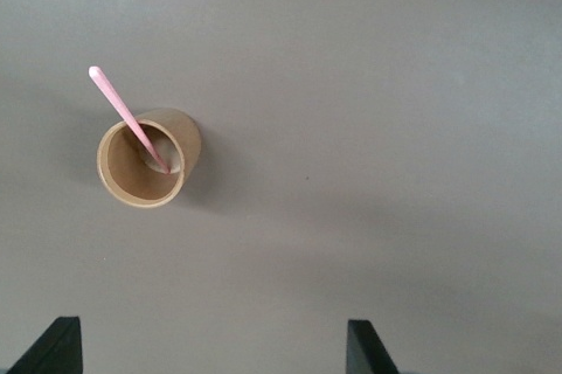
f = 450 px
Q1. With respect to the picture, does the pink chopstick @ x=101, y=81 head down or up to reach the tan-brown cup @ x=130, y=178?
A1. down

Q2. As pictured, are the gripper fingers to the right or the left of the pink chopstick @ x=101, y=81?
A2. right

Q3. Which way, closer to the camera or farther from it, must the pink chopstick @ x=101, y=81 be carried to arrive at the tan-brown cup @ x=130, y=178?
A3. farther

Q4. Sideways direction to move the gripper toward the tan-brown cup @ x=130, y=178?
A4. left

